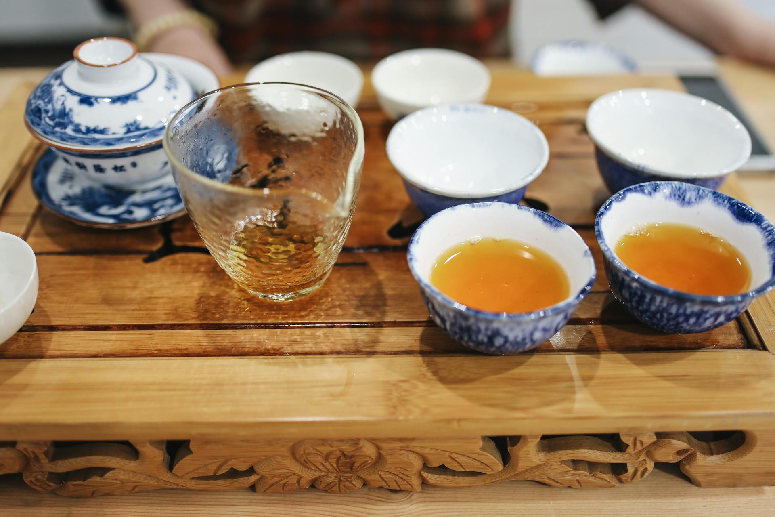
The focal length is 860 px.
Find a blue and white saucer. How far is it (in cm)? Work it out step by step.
Pixel: (102, 198)
Edges: (32, 183), (184, 212)
Span in the image = sqrt((184 - 32)**2 + (212 - 183)**2) = 155 px
Physical span ~ 8.1 cm
Distance from the camera = focal length * physical span / span in the image = 860 * 8.1 / 155 = 44.9 cm
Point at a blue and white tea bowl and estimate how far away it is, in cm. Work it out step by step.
Pixel: (113, 110)
Edges: (34, 135), (214, 76)
Span in the image = sqrt((214 - 34)**2 + (135 - 76)**2) = 189 px
Physical span ~ 9.2 cm
Distance from the camera = focal length * physical span / span in the image = 860 * 9.2 / 189 = 41.9 cm
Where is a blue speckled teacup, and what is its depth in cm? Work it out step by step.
Pixel: (500, 227)
Edges: (407, 253), (588, 291)
Span in the image = sqrt((588 - 407)**2 + (291 - 253)**2) = 185 px
Physical span ~ 8.0 cm
Distance from the camera = focal length * physical span / span in the image = 860 * 8.0 / 185 = 37.2 cm
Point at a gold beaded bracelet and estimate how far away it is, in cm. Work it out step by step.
Pixel: (172, 23)
Edges: (135, 35), (211, 18)
Span in the image = sqrt((211 - 135)**2 + (35 - 18)**2) = 78 px
Physical span ~ 5.8 cm
Distance from the camera = focal length * physical span / span in the image = 860 * 5.8 / 78 = 63.9 cm
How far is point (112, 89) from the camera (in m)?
0.41
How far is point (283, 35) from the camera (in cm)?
70.0
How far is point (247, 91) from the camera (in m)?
0.42
